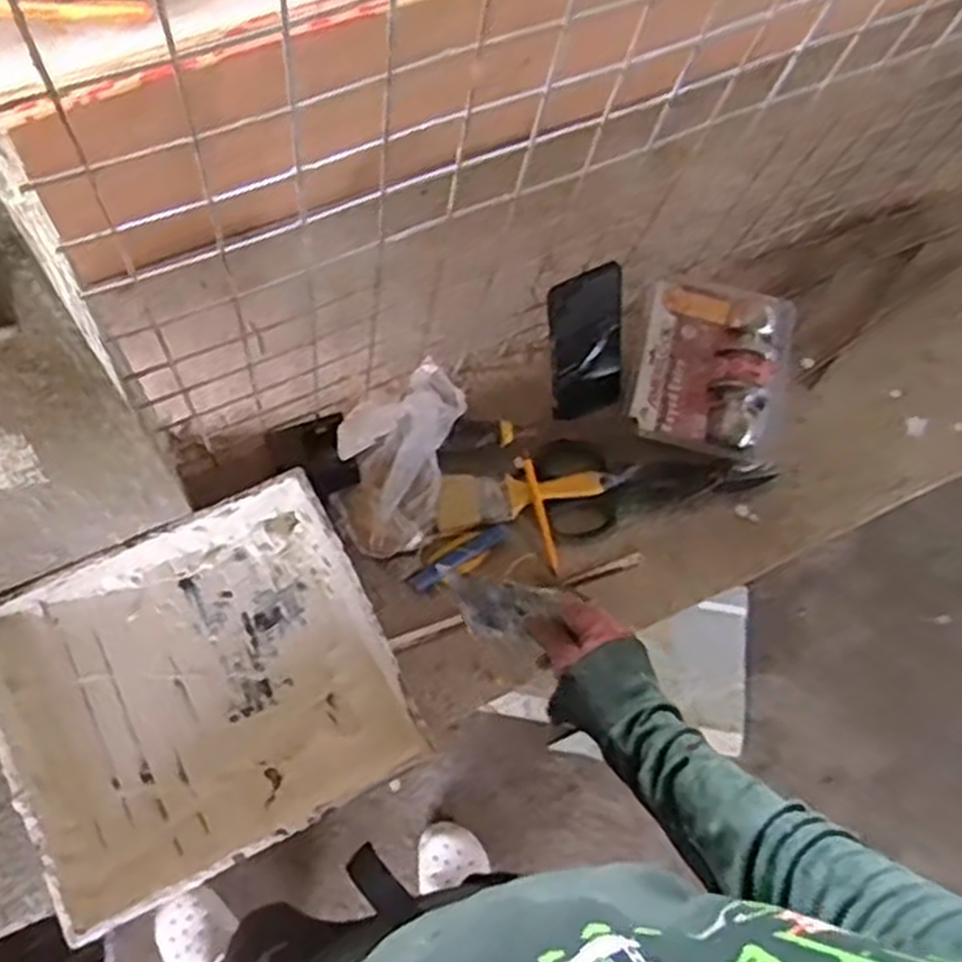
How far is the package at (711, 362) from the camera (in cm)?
94.2
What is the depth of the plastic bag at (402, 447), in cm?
86.1
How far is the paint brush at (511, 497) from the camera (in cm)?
90.1
